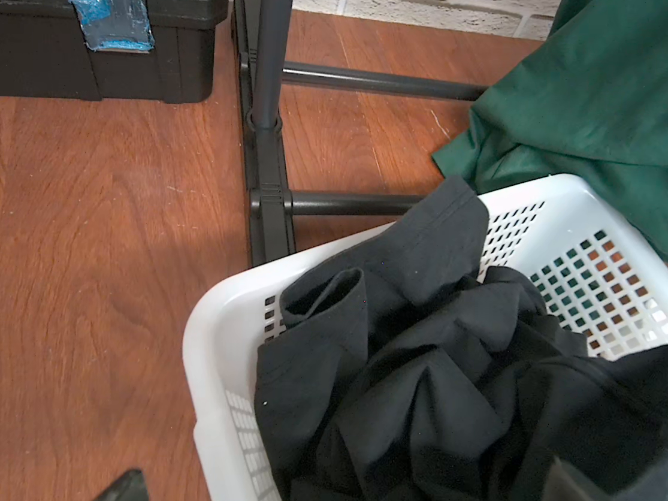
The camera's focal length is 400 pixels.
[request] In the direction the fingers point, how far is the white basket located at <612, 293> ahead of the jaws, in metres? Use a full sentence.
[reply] Along the gripper's pointing direction, the white basket located at <612, 293> lies ahead of the fingertips by 0.226m.
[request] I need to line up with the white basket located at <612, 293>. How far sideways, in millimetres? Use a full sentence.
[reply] The arm's lateral step to align the jaws with the white basket located at <612, 293> is 222mm right.
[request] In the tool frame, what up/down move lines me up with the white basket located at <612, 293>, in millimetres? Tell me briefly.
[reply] The gripper should go 95mm down.
